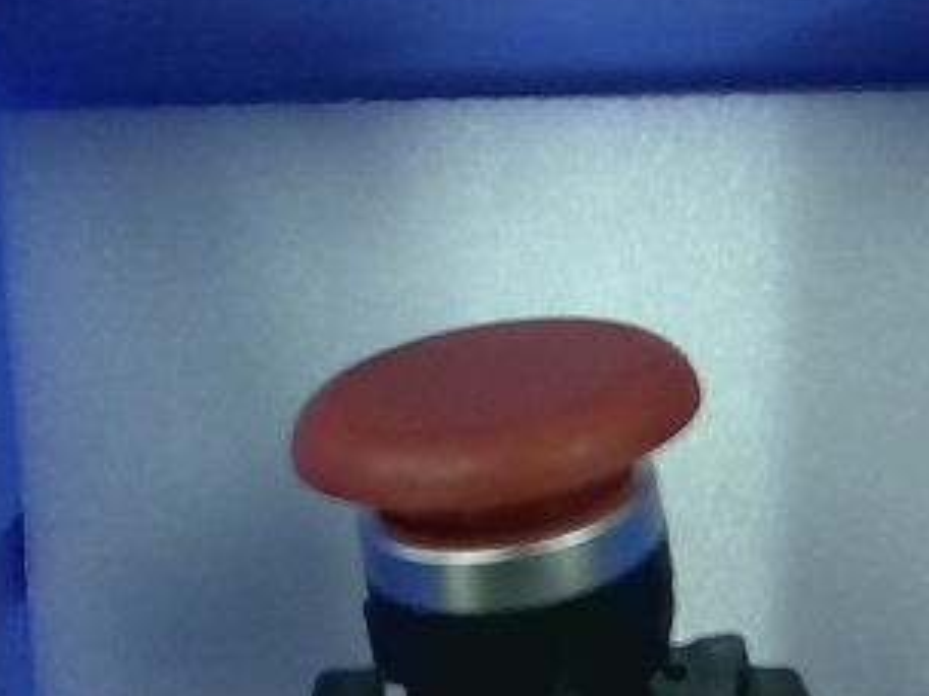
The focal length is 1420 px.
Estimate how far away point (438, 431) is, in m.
0.140
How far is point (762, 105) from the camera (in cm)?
17.8
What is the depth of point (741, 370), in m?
0.182
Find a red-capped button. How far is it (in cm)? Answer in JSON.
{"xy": [499, 431], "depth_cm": 13.9}
